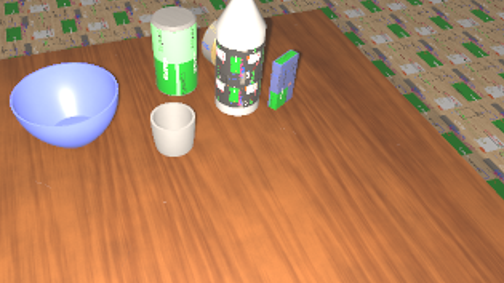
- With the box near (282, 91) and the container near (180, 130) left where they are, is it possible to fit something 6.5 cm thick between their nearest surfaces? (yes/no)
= Yes.
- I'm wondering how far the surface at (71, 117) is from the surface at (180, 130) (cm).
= 18.8
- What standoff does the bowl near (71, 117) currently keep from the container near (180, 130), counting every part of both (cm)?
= 4.7
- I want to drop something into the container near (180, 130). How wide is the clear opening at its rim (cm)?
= 5.3
